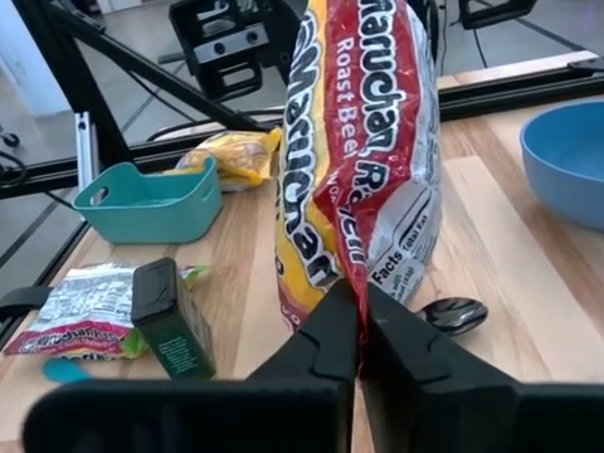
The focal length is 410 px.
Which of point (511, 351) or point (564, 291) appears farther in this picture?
point (564, 291)

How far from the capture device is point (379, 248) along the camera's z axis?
0.351ft

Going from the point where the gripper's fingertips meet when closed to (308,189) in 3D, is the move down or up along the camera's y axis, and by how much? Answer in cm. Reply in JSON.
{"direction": "up", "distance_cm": 2.9}

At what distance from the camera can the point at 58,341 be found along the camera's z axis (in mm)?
339

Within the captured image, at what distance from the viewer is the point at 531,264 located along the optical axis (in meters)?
0.334

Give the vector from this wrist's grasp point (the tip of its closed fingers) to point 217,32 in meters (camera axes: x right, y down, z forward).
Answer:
(-0.065, -0.133, 0.134)

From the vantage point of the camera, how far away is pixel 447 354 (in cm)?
6.5

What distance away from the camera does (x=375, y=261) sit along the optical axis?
0.106m

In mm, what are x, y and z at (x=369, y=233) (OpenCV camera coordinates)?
(18, 2, 106)

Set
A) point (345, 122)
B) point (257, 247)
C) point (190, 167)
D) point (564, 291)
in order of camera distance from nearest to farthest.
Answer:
point (345, 122) < point (564, 291) < point (257, 247) < point (190, 167)

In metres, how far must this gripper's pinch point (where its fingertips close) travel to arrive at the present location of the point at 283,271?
0.024

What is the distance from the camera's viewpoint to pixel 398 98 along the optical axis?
11.5cm

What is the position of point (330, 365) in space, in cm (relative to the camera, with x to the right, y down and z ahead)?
(0.4, 2.1, 6.2)

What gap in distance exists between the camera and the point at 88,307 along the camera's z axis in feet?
1.120

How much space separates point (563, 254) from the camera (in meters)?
0.335

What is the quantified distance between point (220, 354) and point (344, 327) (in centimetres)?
28.0

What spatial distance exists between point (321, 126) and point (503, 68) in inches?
26.77

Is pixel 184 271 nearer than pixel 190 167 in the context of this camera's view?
Yes

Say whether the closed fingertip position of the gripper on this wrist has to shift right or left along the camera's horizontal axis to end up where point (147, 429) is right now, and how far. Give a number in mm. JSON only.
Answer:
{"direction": "left", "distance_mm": 28}

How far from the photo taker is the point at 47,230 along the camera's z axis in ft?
7.767

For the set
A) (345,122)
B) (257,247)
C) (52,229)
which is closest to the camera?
(345,122)

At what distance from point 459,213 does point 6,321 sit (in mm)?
471

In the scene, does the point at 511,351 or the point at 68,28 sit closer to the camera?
the point at 511,351

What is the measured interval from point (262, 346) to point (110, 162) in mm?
431

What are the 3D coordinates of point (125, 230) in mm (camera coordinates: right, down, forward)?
(-197, 5, 466)

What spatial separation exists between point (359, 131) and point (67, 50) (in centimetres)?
56.3
